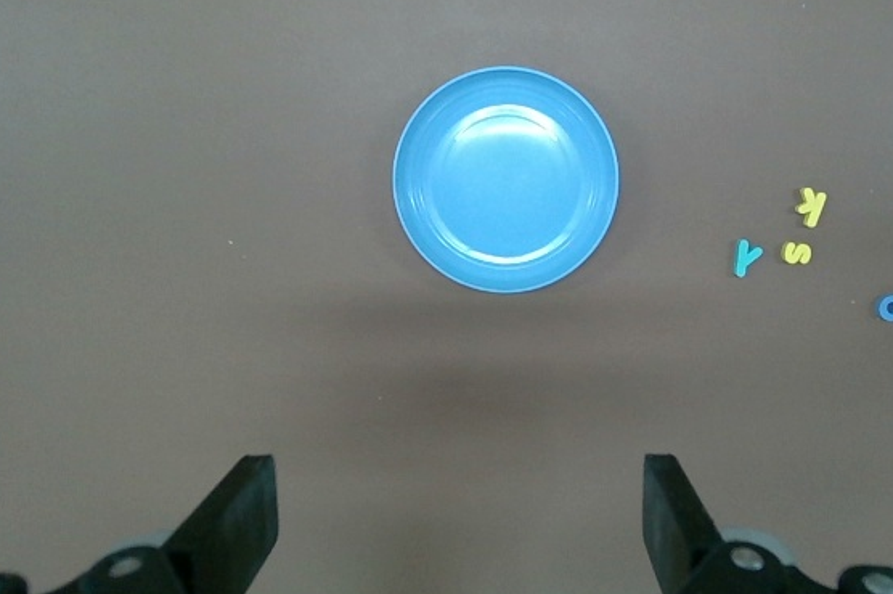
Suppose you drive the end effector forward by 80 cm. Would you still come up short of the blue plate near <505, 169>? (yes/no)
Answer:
No
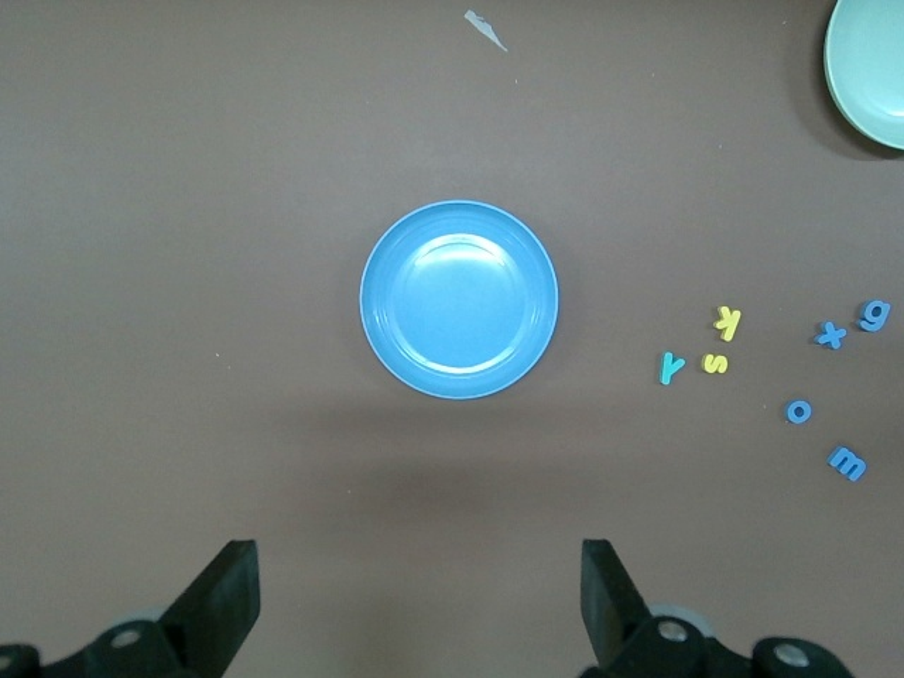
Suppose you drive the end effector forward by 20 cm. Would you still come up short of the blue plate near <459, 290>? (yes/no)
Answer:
Yes
